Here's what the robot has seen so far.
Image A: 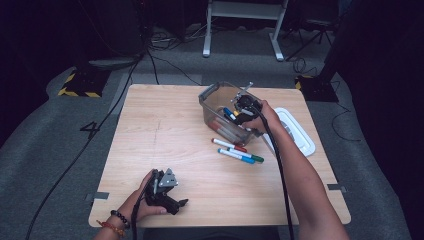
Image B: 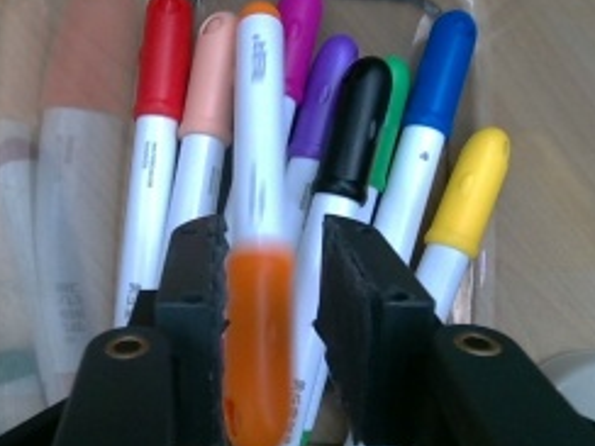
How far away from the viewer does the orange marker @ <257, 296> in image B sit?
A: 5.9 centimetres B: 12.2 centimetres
B
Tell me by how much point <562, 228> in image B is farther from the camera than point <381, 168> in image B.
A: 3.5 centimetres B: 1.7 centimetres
A
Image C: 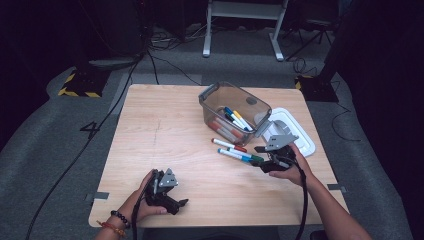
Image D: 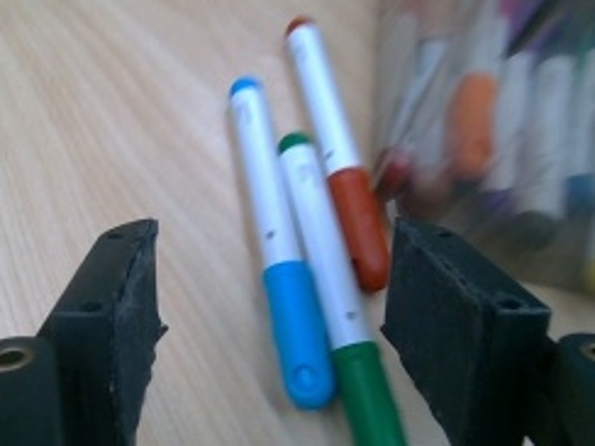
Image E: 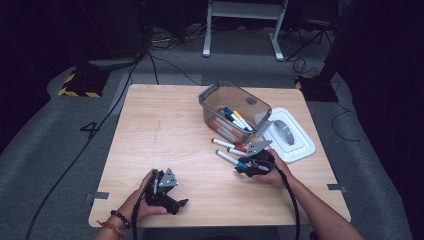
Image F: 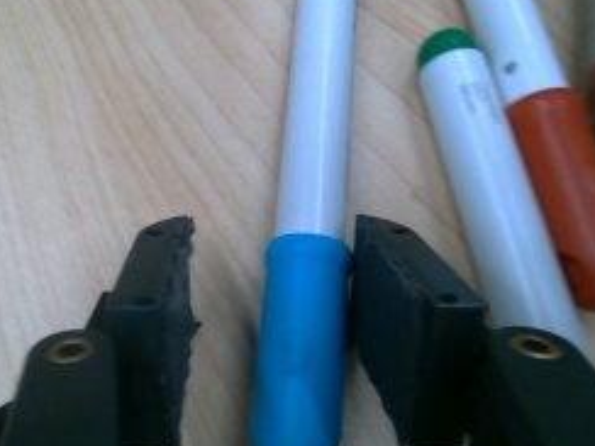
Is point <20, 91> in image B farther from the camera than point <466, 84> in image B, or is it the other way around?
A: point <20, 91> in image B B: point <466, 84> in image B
B
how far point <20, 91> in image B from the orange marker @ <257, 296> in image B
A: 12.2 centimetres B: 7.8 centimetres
A
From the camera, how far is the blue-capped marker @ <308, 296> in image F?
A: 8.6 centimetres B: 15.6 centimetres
A
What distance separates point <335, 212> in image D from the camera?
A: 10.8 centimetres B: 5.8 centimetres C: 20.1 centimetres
C
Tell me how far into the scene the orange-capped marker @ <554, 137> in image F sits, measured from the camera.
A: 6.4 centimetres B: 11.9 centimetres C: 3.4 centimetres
B
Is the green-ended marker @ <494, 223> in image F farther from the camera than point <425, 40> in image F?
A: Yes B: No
B
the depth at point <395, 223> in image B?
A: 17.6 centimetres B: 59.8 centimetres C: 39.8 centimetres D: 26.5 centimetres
A
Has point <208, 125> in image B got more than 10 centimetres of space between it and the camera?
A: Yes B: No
A
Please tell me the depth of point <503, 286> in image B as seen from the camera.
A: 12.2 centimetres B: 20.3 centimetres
B
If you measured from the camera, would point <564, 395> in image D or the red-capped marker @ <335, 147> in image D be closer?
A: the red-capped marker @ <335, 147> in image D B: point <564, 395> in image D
B
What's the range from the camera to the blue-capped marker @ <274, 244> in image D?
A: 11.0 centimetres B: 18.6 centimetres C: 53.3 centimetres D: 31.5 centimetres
B
